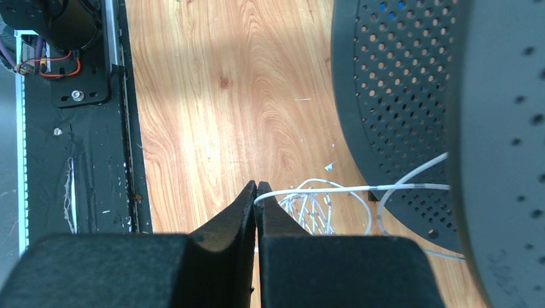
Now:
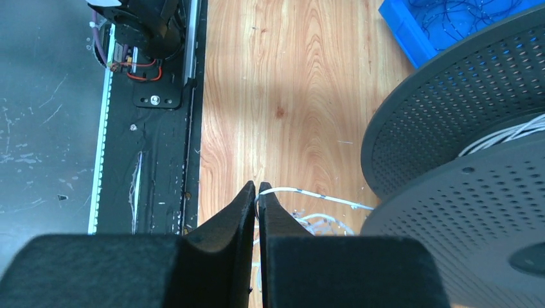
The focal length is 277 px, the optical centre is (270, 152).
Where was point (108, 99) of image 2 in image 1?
[23, 106]
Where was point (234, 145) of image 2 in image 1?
[179, 129]
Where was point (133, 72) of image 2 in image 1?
[49, 72]
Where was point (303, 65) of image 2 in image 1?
[239, 28]
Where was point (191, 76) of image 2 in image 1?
[117, 63]
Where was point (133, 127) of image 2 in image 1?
[57, 131]
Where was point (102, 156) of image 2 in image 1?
[25, 173]
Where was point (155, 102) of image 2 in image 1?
[77, 98]
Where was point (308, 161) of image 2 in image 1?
[265, 128]
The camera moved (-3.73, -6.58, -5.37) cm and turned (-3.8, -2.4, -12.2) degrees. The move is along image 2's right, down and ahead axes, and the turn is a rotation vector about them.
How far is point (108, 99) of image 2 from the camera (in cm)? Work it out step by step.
Match in image 1: (23, 106)
Lens distortion: small
Corrected for the turn = (23, 106) rotated by (3.8, 2.4, 12.2) degrees = (55, 39)
Parallax in y = 39 - 99 = -60 px
Pixels from centre = 39 - 152 = -113 px
Depth = (focal length * move down - pixels from centre * move ahead) / parallax = (277 * (-6.58) - (-113) * (-5.37)) / (-60) = (-1822.66 - 606.81) / (-60) = -2429.47 / (-60) = 40.5 cm
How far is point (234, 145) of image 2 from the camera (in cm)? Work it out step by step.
Match in image 1: (179, 129)
Lens distortion: small
Corrected for the turn = (179, 129) rotated by (3.8, 2.4, 12.2) degrees = (200, 93)
Parallax in y = 93 - 145 = -52 px
Pixels from centre = 93 - 152 = -59 px
Depth = (focal length * move down - pixels from centre * move ahead) / parallax = (277 * (-6.58) - (-59) * (-5.37)) / (-52) = (-1822.66 - 316.83) / (-52) = -2139.49 / (-52) = 41.1 cm
